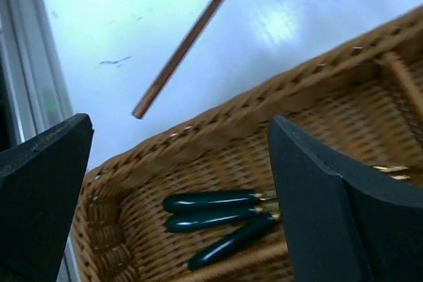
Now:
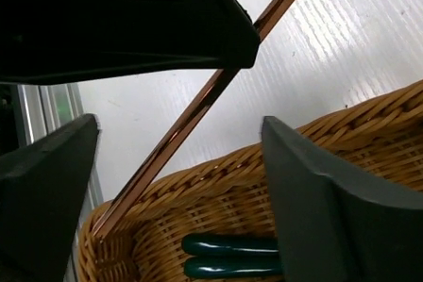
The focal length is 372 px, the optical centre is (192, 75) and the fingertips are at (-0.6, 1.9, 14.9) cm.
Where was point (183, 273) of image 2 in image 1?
[164, 231]
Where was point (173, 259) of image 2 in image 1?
[155, 221]
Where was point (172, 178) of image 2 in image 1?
[151, 141]
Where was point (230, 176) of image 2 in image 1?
[202, 132]
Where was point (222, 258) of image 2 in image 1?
[198, 212]
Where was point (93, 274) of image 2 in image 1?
[85, 231]
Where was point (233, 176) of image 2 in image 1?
[204, 132]
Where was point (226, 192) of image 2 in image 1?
[200, 157]
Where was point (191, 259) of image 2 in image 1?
[171, 217]
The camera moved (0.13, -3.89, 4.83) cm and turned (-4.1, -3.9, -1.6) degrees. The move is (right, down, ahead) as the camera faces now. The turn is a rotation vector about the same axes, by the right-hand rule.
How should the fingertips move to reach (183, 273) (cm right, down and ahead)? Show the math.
Match in image 1: (164, 231)
Lens distortion: small
With the camera's turn undone = (164, 231) rotated by (4.1, 3.9, 1.6) degrees = (186, 200)
Disparity in y = 200 − 273 = -73 px
Pixels from centre = 200 − 75 = 125 px
Depth = (focal length × move down − pixels from centre × move ahead) ÷ disparity = (372 × (-3.89) − 125 × 4.83) ÷ (-73) = (-1447.08 − 603.75) ÷ (-73) = -2050.83 ÷ (-73) = 28.1 cm
Right of the camera = (x − centre x) × depth ÷ focal length = (183 − 192) × 28.1 ÷ 372 = -0.7 cm
Down from the camera = (y − centre y) × depth ÷ focal length = (273 − 75) × 28.1 ÷ 372 = 15.0 cm
Offset = (right, down, depth) − fingertips = (-0.7, 15.0, 28.1) − (-0.6, 1.9, 14.9) = (-0.1, 13.1, 13.2) cm
Would closing now pinch that exact spot? no
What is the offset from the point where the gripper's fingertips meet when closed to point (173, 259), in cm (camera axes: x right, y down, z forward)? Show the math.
Match in image 1: (155, 221)
Lens distortion: small
With the camera's turn undone = (155, 221) rotated by (4.1, 3.9, 1.6) degrees = (177, 190)
Disparity in y = 190 − 259 = -69 px
Pixels from centre = 190 − 75 = 115 px
Depth = (focal length × move down − pixels from centre × move ahead) ÷ disparity = (372 × (-3.89) − 115 × 4.83) ÷ (-69) = (-1447.08 − 555.45) ÷ (-69) = -2002.53 ÷ (-69) = 29.0 cm
Right of the camera ≈ -1.5 cm
Down from the camera ≈ 14.5 cm
Offset = (right, down, depth) − fingertips = (-1.5, 14.5, 29.0) − (-0.6, 1.9, 14.9) = (-0.9, 12.6, 14.1) cm
Would closing now pinch that exact spot? no
